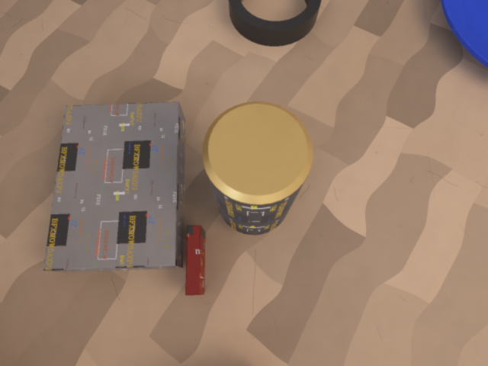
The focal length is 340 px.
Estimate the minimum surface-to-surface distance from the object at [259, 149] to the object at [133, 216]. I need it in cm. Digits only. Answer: 3
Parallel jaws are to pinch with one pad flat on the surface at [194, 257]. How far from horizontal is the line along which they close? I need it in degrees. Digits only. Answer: 89
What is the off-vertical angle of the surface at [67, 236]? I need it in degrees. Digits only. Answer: 90
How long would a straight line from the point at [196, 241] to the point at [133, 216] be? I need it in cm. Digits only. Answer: 6
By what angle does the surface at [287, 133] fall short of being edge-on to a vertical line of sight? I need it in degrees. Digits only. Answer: 90
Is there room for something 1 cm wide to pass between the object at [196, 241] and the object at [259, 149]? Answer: Yes.
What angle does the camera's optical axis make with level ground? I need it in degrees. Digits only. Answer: 73
